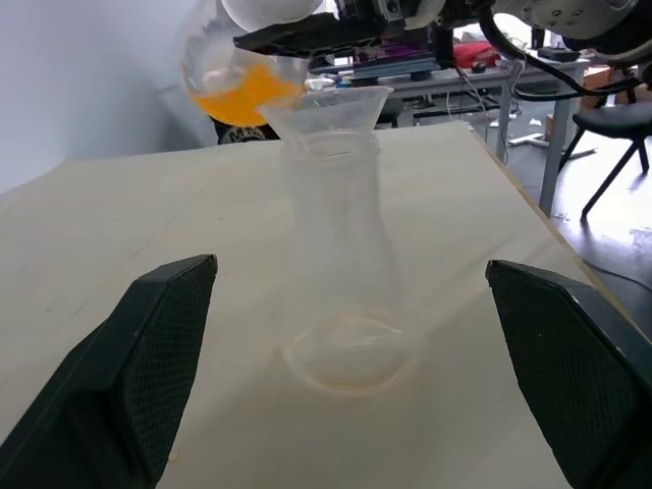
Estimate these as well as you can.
Quick one: how much further out is the spot at pixel column 309, row 384 than the spot at pixel column 159, row 358? Tell me briefly.
My estimate is 6.0 in.
farther from camera: the spot at pixel column 121, row 150 than the spot at pixel column 289, row 344?
Yes
Say the depth of the spot at pixel column 433, row 368. Tell me briefly.
The spot at pixel column 433, row 368 sits about 8.5 in away.
4 in — is the spot at pixel column 589, row 378 closer than that to the camera?
Yes
Please verify whether the lens is less than 5.1 in from the spot at pixel column 455, row 16.
No
how far the spot at pixel column 589, row 378 from the spot at pixel column 433, row 368
Tell me briefly.
Around 6.3 in.
Estimate how far the spot at pixel column 159, row 358 lies from the spot at pixel column 121, row 150 in the physical scene. Tell me briefly.
I get 35.2 in.
